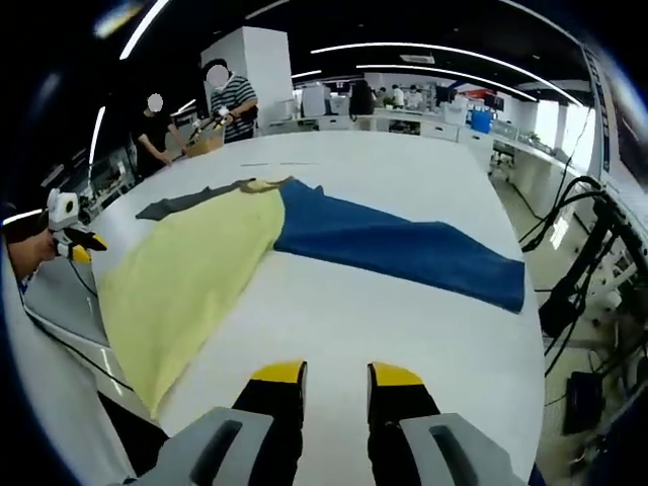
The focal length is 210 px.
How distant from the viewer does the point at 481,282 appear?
18.1 cm

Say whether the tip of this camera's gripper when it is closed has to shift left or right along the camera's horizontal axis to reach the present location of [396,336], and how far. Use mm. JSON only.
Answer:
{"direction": "right", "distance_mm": 39}

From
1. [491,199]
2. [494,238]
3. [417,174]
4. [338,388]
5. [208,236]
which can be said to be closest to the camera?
[338,388]

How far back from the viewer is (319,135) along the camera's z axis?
863mm

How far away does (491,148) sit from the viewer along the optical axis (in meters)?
1.524

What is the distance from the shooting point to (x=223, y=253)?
24.9 centimetres

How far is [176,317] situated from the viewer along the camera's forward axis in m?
0.179

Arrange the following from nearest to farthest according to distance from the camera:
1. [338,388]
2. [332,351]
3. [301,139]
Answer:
[338,388] → [332,351] → [301,139]

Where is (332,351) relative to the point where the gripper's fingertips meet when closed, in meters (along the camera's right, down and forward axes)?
(-0.010, 0.013, 0.023)

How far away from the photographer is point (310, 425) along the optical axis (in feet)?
0.367

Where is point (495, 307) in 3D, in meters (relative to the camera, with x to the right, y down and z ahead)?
(0.154, 0.044, 0.154)

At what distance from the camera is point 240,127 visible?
1449 mm

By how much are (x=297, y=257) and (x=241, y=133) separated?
71.31 inches

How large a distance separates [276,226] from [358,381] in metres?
0.213

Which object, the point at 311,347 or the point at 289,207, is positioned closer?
the point at 311,347

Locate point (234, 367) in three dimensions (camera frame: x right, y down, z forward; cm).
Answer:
(-7.8, 8.7, 14.6)

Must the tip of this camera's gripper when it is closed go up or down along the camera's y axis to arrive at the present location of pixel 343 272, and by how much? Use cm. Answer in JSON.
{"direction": "up", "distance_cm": 4.3}

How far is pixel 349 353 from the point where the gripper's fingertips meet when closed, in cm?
2.4

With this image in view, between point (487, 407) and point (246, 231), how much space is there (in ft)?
1.066

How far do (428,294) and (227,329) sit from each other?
18.4 cm

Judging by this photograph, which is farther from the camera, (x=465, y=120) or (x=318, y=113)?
(x=318, y=113)

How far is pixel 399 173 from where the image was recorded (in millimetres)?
415

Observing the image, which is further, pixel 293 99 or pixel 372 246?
pixel 293 99

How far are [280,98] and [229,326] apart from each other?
11.932 feet

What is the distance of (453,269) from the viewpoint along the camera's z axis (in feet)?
0.654

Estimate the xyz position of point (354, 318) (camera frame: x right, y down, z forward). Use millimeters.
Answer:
(19, 47, 169)

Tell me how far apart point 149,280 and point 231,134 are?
169.4cm
